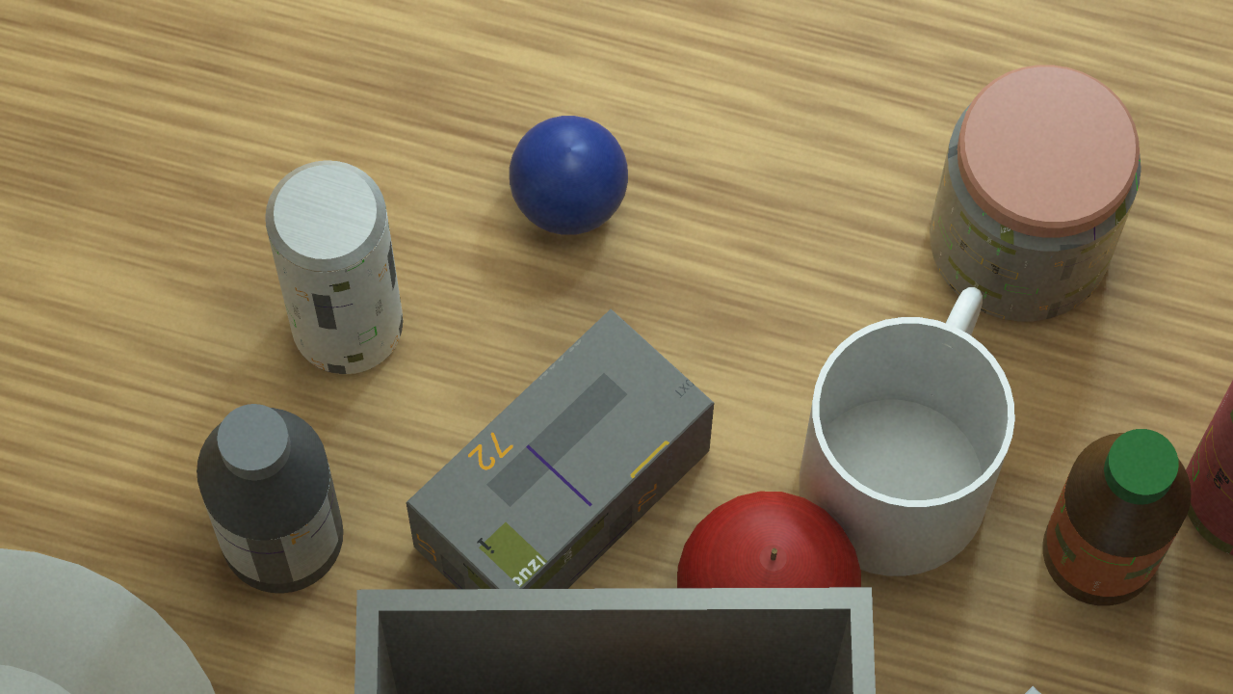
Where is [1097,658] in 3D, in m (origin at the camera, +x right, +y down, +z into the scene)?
(0.220, 0.143, 1.446)

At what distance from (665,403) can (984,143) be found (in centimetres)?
18.5

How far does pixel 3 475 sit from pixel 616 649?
35.4cm

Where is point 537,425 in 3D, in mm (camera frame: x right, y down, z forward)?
(-36, 35, 1415)

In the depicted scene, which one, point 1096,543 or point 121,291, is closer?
point 1096,543

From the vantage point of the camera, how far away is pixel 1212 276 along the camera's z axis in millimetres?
1515

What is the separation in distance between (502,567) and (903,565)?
18.9 centimetres

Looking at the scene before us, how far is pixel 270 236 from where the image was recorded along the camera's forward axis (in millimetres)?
1378

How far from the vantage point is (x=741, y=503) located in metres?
1.405

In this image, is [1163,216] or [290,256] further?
[1163,216]

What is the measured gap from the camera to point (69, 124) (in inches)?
60.67

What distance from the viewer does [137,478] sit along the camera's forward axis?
1.475 meters

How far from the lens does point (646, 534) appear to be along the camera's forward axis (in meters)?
1.466

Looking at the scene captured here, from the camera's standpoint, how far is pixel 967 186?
1421 millimetres

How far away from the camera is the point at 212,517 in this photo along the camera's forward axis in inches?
54.56

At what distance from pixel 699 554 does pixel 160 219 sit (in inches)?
12.80
